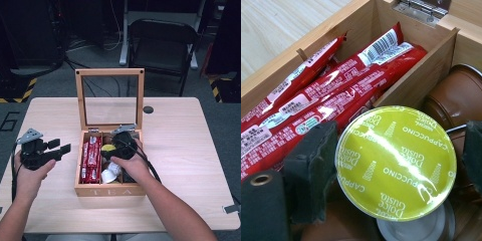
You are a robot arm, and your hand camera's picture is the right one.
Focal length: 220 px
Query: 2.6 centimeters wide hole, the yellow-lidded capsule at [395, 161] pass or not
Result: no
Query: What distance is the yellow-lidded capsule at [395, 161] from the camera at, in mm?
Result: 94 millimeters
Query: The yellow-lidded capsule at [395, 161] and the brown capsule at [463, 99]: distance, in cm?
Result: 6.0 centimeters
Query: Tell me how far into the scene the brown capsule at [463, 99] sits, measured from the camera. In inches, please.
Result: 5.0 inches
